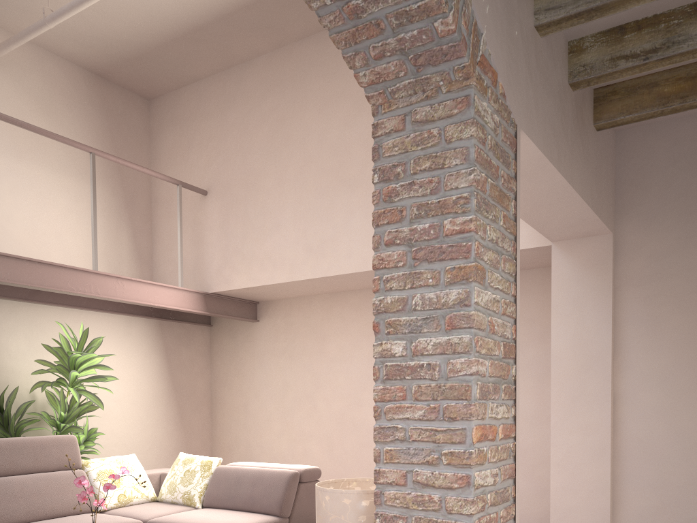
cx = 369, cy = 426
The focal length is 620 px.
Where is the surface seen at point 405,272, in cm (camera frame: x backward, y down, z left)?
(-216, -54, -13)

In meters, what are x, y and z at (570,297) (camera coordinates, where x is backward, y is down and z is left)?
(-4.06, -0.85, -1.32)

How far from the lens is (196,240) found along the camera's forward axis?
6.00m

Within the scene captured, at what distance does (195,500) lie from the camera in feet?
15.4

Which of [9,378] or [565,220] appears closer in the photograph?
[565,220]

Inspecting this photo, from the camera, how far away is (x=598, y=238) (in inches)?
156

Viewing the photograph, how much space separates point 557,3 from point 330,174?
292 cm

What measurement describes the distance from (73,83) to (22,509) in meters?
3.98

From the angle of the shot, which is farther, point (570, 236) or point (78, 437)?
point (78, 437)

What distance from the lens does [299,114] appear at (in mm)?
5284

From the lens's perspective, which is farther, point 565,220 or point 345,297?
point 345,297

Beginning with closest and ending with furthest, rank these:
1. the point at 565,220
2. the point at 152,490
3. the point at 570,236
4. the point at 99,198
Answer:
the point at 565,220, the point at 570,236, the point at 152,490, the point at 99,198

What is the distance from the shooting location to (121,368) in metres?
5.95

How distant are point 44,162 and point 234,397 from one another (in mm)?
2764

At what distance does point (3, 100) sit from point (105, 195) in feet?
3.50

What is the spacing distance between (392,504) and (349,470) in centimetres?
375

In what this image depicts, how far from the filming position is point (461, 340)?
2066 millimetres

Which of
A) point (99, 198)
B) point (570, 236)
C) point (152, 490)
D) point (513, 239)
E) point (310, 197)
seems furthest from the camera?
point (99, 198)

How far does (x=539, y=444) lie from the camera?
498 cm

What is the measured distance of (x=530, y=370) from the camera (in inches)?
197

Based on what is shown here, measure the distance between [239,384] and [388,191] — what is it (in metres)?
4.75

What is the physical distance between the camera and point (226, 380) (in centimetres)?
680

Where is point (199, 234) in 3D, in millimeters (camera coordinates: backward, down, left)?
(-5981, -1859, 1651)
